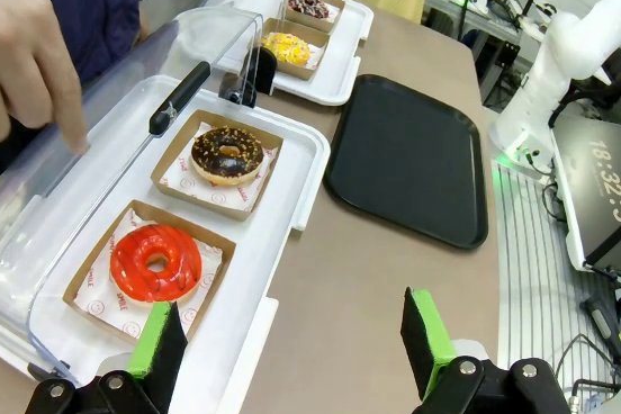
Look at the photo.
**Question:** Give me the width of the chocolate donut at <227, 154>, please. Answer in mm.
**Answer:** 91 mm.

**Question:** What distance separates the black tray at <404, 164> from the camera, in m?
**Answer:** 0.614 m.

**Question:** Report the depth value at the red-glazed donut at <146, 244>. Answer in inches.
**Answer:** 15.9 in.

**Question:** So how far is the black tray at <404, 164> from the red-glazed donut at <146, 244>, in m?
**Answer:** 0.412 m.

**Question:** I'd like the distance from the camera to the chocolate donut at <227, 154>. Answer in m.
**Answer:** 0.519 m.

